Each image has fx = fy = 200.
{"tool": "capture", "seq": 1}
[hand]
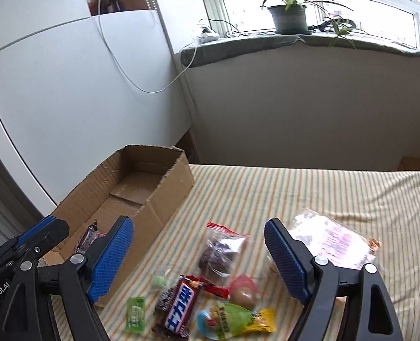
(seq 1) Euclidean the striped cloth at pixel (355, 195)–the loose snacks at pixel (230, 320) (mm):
232
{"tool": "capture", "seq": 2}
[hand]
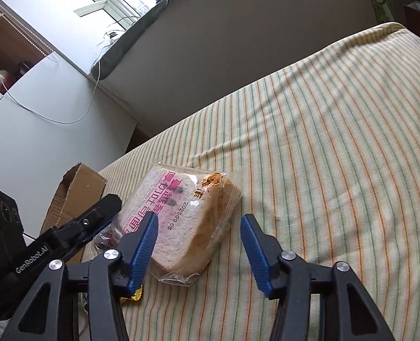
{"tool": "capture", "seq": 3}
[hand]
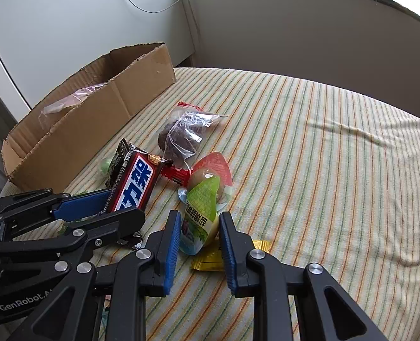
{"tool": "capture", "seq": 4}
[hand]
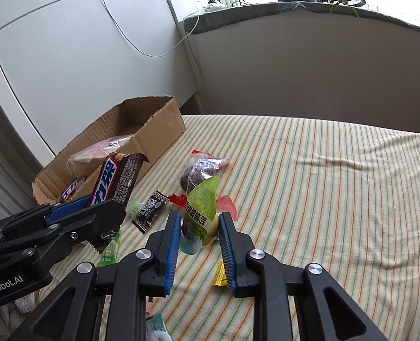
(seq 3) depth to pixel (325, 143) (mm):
156
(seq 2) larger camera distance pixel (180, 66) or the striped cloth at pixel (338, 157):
pixel (180, 66)
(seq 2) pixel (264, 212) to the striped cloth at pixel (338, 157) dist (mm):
70
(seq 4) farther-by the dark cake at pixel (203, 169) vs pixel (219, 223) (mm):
108
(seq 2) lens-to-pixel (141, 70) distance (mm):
608
